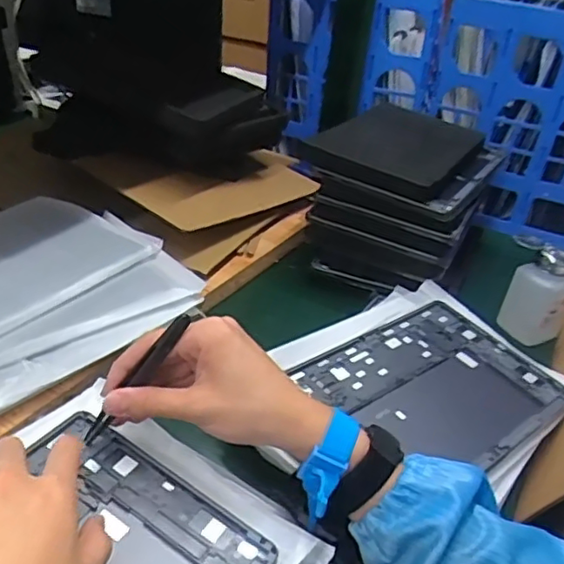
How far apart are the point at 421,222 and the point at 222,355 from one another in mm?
344

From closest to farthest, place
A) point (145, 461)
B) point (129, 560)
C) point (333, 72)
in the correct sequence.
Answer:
1. point (129, 560)
2. point (145, 461)
3. point (333, 72)

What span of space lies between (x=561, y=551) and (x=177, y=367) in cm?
27.5

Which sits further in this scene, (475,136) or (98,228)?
(475,136)

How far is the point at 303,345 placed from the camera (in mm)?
561

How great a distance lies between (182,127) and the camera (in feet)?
2.197

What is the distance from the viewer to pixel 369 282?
0.709 metres

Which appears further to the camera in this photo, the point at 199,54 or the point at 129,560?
the point at 199,54

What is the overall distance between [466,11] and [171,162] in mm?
431

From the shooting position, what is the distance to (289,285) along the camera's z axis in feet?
2.408

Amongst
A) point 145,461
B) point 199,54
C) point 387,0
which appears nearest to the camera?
point 145,461

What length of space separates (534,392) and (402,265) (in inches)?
7.65

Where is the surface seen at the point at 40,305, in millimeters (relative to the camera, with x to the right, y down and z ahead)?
(-212, 20, 531)

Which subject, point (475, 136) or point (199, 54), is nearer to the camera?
point (475, 136)

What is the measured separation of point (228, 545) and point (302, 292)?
15.57 inches

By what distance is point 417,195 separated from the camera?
639 millimetres

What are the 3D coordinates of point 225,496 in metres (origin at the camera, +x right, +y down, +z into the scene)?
(-0.037, 0.141, 0.396)

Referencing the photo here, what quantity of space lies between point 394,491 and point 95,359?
271 mm

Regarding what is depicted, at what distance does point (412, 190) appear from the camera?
25.16 inches

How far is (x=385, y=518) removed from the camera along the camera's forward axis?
37.1 centimetres

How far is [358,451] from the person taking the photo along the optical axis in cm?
37.8

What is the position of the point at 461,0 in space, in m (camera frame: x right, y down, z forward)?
(0.234, -0.366, 0.792)

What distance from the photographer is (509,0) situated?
0.812 meters
